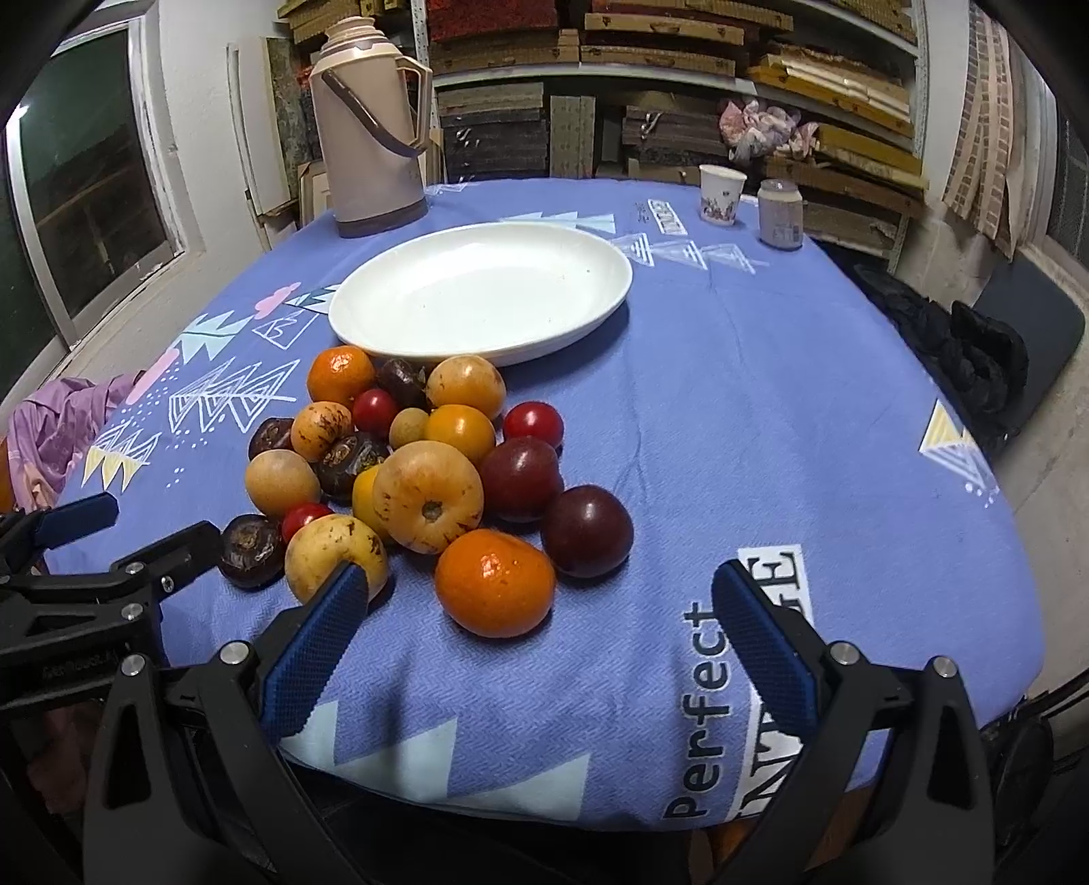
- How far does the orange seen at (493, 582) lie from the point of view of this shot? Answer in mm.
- 143 millimeters.
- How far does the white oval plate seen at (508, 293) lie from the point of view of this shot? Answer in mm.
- 355 millimeters.
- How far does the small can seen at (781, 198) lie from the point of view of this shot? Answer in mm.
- 408 millimeters.
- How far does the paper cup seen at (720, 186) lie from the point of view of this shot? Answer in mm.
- 471 millimeters.
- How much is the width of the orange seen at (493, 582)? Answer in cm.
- 4.5 centimeters.
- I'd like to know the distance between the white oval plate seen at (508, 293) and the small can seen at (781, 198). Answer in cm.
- 39.8 centimeters.
